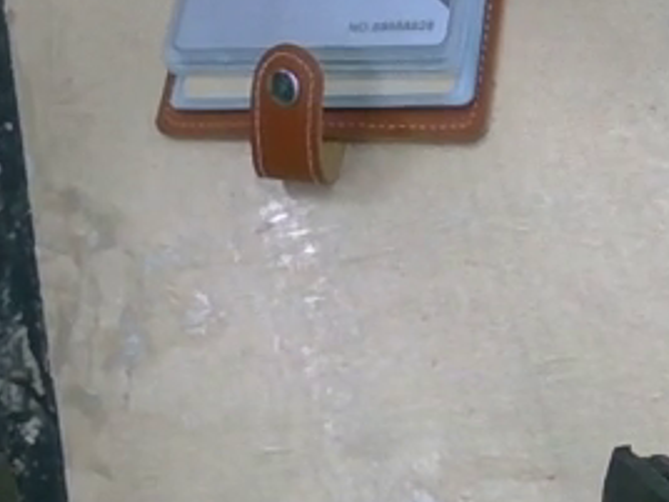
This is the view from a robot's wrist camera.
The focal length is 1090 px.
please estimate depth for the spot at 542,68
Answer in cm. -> About 29.1 centimeters
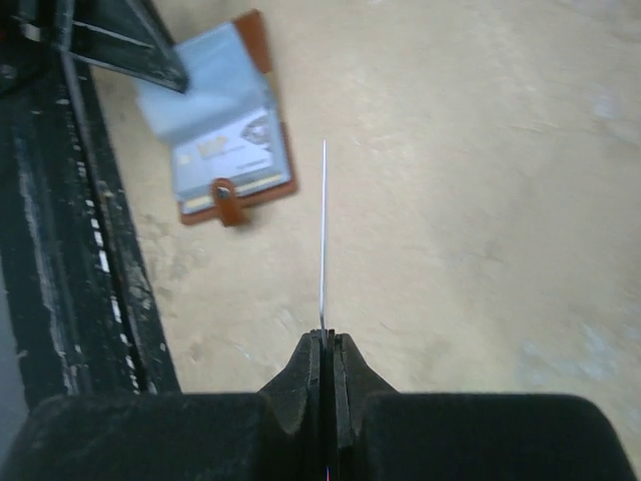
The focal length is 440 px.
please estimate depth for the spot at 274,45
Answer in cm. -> About 35.9 centimeters
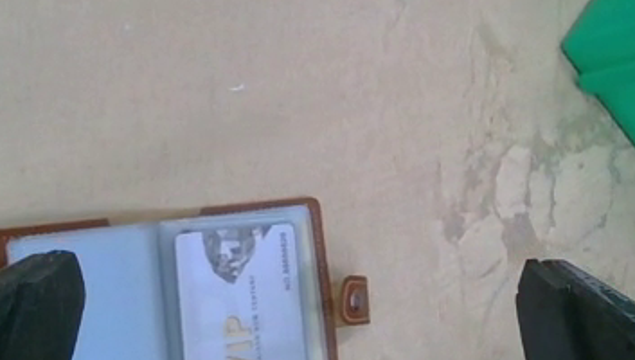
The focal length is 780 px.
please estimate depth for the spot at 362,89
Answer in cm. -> About 39.0 centimeters
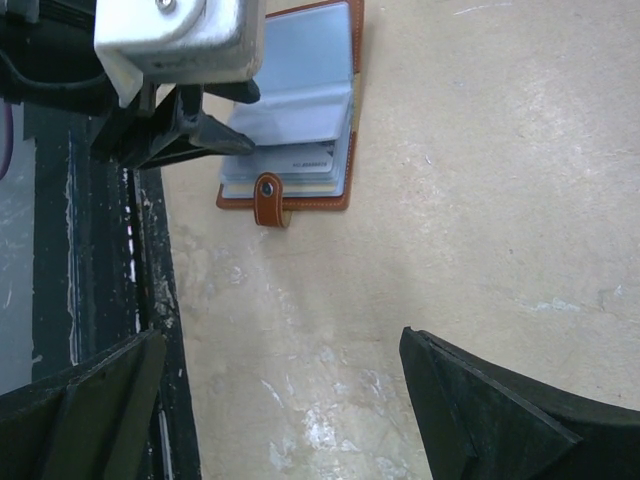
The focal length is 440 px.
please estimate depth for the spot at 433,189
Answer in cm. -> About 27.9 centimeters
